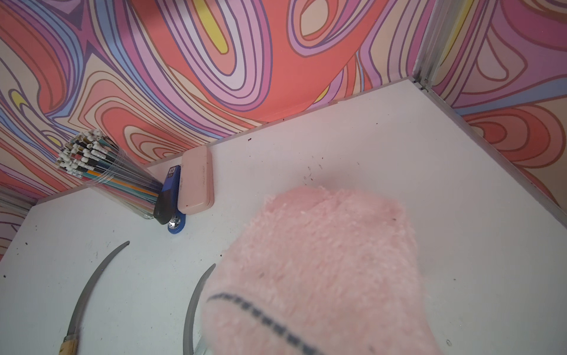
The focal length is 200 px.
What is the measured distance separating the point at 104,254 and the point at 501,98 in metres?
0.841

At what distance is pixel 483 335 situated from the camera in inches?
9.42

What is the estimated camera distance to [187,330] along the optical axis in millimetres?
319

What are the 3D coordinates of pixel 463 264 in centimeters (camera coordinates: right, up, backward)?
(26.8, -11.4, -27.9)

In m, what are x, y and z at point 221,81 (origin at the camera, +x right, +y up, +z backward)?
(-0.121, 0.208, -0.461)

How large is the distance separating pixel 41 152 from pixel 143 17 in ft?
1.489

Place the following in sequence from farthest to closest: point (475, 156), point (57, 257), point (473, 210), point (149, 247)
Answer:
point (57, 257), point (149, 247), point (475, 156), point (473, 210)

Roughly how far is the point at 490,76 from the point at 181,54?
59.3 centimetres

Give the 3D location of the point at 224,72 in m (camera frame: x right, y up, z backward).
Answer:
(-0.110, 0.221, -0.446)

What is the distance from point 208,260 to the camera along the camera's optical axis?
37.3 cm

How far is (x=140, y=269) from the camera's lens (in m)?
0.398

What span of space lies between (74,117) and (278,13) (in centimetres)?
50.9

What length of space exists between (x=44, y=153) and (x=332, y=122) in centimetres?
74.8

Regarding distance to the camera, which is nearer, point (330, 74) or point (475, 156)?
point (475, 156)

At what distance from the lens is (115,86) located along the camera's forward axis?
431 mm

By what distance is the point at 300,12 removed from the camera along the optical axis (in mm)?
385

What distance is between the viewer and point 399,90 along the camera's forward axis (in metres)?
0.480

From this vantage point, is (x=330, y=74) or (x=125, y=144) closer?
(x=330, y=74)

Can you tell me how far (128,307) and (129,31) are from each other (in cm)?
47.4

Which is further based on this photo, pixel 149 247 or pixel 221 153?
pixel 221 153

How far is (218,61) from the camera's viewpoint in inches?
16.93

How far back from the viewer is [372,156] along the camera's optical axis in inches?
15.89

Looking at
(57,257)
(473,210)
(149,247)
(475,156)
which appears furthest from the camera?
(57,257)
